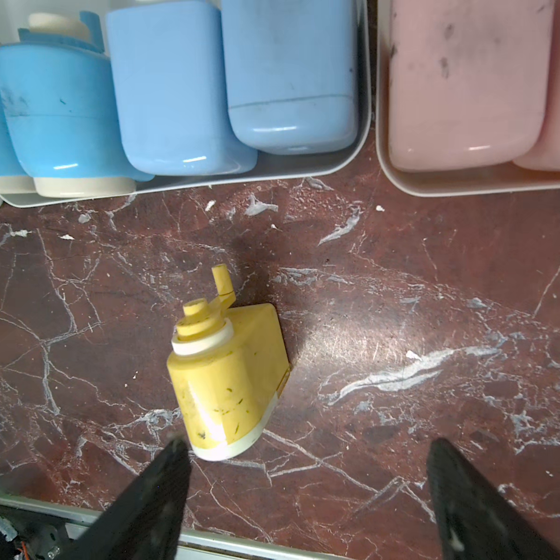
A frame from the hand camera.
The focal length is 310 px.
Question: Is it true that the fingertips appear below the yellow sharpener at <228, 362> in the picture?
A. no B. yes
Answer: B.

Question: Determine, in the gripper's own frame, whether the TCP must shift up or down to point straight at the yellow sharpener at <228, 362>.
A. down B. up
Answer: A.

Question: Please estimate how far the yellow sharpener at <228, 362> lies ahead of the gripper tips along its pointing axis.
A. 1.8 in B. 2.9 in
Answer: B.

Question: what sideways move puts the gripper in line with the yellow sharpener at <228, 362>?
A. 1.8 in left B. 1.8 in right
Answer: A.

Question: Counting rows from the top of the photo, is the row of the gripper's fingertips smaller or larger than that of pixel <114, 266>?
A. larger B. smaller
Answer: A.

